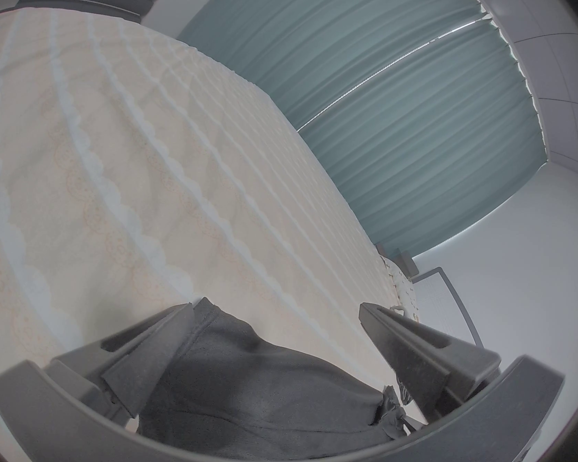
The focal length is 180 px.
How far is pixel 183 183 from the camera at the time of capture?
15.7 centimetres

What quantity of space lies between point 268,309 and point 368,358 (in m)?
0.310

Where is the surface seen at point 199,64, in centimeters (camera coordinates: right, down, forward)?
(-24.3, -46.7, 34.0)

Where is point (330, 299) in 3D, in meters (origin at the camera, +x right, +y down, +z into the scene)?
(0.073, 0.121, 0.303)

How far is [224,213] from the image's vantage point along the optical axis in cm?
19.0

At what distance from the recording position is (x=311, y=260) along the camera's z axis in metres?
0.314

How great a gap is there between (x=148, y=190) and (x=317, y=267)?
278 mm

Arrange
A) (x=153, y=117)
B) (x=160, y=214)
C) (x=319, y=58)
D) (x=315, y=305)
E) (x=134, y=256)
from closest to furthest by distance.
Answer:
(x=134, y=256) → (x=160, y=214) → (x=153, y=117) → (x=315, y=305) → (x=319, y=58)

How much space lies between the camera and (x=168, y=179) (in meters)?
0.143

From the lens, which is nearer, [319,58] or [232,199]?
[232,199]

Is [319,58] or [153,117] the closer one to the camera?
[153,117]

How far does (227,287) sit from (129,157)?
5.75 inches

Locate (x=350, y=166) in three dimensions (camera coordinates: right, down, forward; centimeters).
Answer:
(53.6, -55.1, 145.3)

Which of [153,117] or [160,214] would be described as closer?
[160,214]

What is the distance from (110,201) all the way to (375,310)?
18.2 centimetres

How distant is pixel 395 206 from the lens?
1.547 meters

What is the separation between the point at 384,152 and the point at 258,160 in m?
1.421

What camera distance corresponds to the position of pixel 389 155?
4.382 feet

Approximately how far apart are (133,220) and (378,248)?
187.1 centimetres

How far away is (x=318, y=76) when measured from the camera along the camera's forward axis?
1.131m

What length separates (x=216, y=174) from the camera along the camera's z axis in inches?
8.08

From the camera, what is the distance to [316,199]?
53.8 cm

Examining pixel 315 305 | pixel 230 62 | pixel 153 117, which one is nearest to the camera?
pixel 153 117
